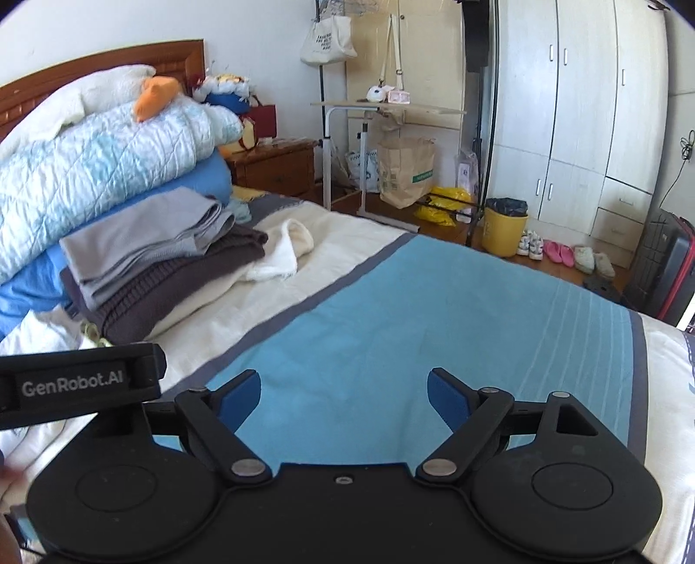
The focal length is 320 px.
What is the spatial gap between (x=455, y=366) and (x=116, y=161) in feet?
2.352

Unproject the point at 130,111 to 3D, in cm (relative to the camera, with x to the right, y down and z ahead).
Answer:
(-53.8, -47.9, 58.7)

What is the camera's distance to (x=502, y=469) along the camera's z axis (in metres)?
0.053

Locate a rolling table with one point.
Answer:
[387, 109]

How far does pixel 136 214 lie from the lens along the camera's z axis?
1.578 ft

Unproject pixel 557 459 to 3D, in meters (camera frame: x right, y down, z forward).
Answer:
(0.046, 0.034, 0.052)

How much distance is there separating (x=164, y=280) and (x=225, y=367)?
178mm

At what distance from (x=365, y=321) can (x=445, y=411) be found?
340mm

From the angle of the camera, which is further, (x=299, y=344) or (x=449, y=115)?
(x=449, y=115)

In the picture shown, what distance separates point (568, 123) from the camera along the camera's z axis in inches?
45.80

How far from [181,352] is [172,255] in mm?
155

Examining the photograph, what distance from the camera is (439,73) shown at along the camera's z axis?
1.474m

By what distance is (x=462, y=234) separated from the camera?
1630 mm

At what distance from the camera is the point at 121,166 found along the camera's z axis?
0.512 meters

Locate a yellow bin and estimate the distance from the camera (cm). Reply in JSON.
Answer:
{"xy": [504, 226], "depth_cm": 138.4}

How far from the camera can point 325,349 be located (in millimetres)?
402

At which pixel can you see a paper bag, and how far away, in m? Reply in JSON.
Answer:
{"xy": [406, 172], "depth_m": 1.555}

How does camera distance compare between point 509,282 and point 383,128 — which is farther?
point 383,128

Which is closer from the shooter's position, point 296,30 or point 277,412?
point 277,412

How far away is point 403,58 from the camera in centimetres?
152.3

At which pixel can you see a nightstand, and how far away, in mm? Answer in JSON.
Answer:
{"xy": [278, 169], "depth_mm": 1275}

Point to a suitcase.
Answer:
(665, 269)
